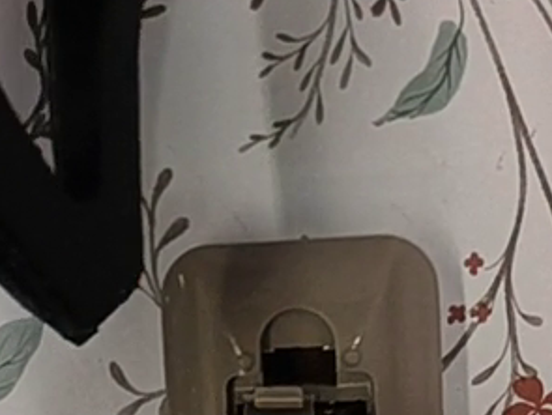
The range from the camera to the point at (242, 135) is 127 mm.
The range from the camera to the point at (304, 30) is 128 mm.
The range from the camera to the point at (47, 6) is 76 mm.
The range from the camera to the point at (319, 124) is 126 mm.
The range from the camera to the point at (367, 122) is 125 mm.
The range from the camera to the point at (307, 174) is 126 mm.
